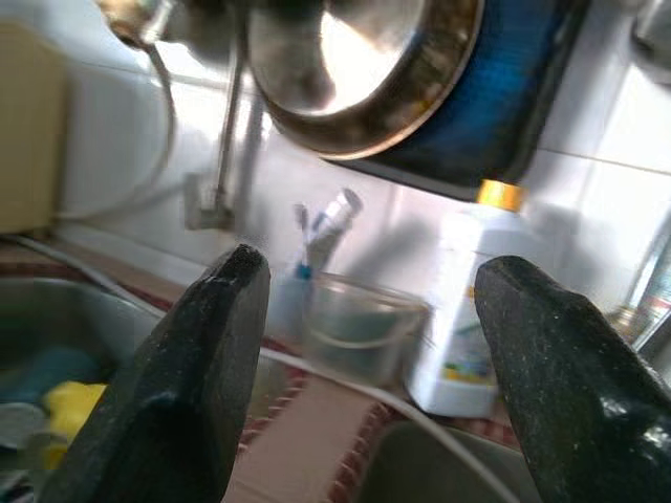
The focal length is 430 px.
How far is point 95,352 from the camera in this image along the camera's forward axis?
0.53 m

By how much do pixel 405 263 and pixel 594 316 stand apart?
0.43 metres

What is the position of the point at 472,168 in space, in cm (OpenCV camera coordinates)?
(13.6, -7.5, 42.1)

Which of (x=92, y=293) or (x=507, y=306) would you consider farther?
(x=92, y=293)

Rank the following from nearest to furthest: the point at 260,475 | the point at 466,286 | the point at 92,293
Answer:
the point at 260,475 → the point at 466,286 → the point at 92,293

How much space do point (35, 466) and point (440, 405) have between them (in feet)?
1.26

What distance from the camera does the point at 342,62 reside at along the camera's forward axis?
0.41 metres

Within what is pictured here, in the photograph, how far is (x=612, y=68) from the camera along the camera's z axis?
16.47 inches

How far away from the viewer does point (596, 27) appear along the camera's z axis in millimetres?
418

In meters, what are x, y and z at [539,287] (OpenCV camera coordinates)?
(0.039, 0.008, 0.080)

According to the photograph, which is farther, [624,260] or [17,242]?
[17,242]

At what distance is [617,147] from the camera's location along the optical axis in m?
0.42

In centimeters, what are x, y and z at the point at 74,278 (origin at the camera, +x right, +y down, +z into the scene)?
(-34.2, 4.6, 55.0)

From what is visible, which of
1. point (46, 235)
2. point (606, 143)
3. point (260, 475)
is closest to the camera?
point (260, 475)

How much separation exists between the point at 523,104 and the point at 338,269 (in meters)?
0.27

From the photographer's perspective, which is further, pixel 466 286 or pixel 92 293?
pixel 92 293

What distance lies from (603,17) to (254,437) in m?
0.50

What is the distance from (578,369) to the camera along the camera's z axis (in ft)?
0.20

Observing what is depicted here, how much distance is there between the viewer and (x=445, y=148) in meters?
0.42

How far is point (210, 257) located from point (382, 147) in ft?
0.95

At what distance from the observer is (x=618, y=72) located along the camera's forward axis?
41.7cm

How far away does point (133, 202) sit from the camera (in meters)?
0.61

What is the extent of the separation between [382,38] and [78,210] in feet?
1.73
